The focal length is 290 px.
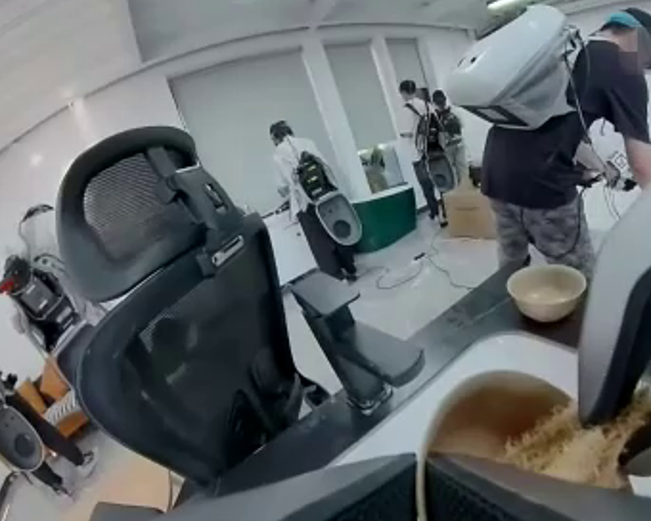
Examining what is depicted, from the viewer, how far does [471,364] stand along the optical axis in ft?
1.101

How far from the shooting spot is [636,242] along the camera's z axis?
6.2 centimetres

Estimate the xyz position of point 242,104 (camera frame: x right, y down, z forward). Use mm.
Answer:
(-956, -1681, 3151)

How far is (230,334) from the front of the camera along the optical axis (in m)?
0.531

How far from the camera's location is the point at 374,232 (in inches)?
125.10

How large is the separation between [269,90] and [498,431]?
3.773m

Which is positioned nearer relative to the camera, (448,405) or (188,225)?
(448,405)

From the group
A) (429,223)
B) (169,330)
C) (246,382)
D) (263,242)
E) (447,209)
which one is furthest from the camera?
(429,223)

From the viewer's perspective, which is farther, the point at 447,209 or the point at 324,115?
the point at 324,115

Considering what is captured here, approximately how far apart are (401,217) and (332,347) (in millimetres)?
3133

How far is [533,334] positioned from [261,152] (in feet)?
11.065

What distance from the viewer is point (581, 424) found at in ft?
0.251

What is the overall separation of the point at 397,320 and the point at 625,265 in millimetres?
1891

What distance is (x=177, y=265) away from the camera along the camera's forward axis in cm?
38.1

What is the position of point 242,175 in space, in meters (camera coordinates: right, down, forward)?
(-0.900, -0.906, 3.216)

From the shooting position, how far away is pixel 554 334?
0.304m

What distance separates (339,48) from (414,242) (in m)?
2.583

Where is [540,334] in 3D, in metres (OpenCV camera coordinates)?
(0.295, 0.097, 0.317)

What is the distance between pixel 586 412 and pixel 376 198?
3188 mm

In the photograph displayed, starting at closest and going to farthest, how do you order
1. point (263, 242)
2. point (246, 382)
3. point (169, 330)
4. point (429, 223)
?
point (169, 330) < point (246, 382) < point (263, 242) < point (429, 223)

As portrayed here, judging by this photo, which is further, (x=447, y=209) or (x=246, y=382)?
(x=447, y=209)

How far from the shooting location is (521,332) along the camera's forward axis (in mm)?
338

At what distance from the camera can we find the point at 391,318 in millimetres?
1927
